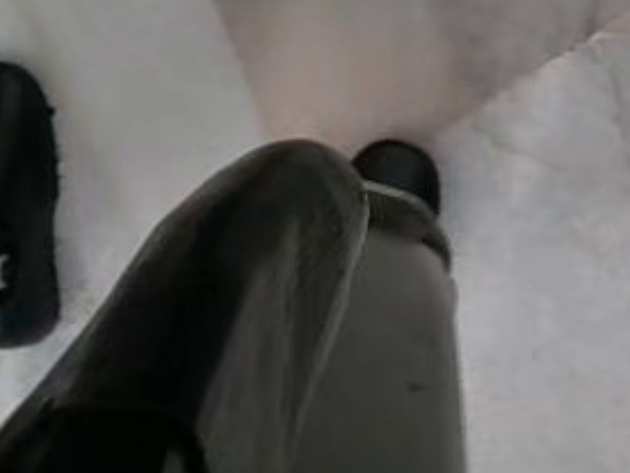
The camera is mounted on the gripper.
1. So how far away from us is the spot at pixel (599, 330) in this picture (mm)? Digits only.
626
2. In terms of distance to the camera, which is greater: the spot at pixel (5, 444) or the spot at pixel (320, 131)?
spot at pixel (320, 131)
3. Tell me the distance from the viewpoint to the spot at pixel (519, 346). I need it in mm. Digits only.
638
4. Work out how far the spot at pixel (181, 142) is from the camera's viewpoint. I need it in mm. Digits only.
647
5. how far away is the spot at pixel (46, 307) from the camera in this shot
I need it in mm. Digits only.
662
